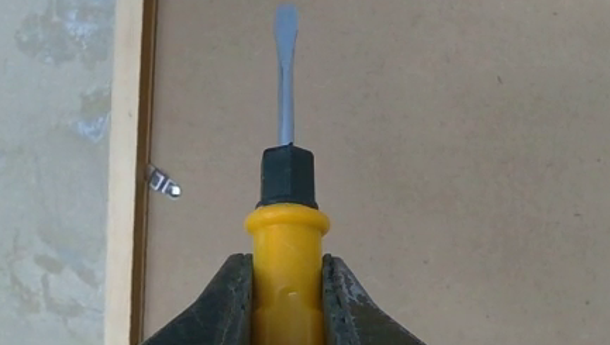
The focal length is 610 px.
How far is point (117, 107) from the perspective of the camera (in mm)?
298

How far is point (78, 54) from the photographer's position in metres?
0.30

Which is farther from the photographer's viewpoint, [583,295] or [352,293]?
[583,295]

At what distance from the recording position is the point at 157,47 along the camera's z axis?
0.913 feet

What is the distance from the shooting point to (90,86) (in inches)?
11.89

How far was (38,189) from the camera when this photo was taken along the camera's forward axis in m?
0.32

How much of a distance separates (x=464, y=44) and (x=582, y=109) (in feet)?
0.16

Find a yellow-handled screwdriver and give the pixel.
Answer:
[286, 227]

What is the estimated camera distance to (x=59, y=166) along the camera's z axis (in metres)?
0.31

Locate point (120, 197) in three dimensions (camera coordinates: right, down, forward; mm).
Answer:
(-90, 12, 299)

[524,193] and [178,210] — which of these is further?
[178,210]

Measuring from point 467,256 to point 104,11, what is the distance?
203 mm

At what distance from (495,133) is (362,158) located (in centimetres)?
5.4

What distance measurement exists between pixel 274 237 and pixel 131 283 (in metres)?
0.19

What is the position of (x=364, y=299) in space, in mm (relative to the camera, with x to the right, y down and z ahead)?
(11, 23, 110)

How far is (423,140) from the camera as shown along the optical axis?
0.805ft

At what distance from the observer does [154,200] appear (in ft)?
0.97
